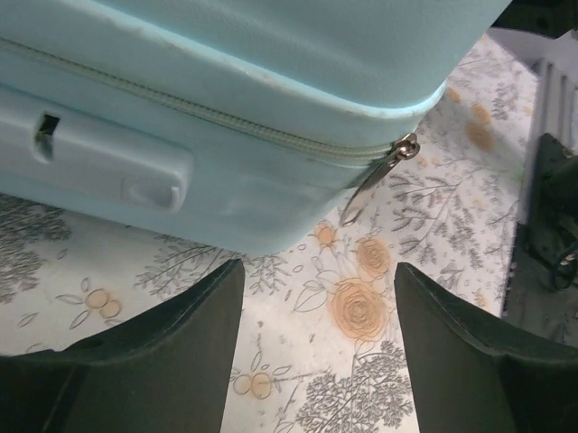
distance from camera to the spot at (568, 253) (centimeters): 33
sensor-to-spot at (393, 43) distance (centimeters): 9
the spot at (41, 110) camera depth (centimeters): 12
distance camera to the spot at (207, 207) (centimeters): 17
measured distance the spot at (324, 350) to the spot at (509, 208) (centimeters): 25
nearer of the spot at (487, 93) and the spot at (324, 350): spot at (324, 350)
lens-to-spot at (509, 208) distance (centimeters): 36
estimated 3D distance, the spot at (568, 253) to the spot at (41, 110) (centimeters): 40
